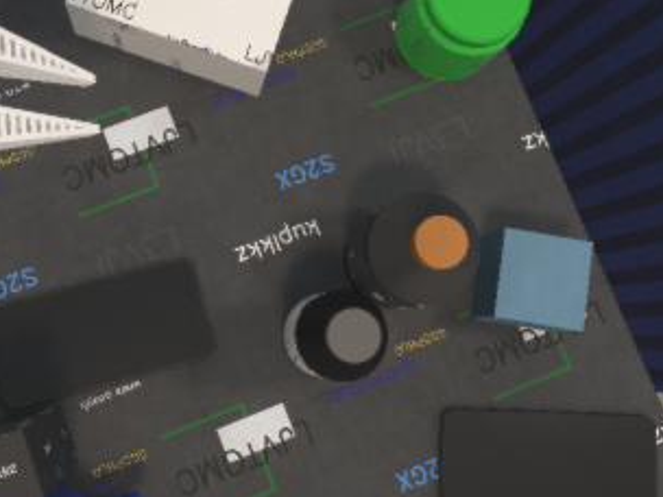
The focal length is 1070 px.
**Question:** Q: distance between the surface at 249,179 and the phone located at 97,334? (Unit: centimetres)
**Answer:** 14.8 cm

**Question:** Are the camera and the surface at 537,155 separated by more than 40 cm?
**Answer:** yes

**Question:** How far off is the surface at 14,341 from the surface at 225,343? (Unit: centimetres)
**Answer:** 14.1 cm

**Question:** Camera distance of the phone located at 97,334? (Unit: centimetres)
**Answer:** 70.8 cm

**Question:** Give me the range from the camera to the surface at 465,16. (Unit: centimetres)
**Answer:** 66.9 cm

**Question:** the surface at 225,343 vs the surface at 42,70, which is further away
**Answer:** the surface at 225,343

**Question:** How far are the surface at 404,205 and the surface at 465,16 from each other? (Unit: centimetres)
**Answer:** 12.8 cm

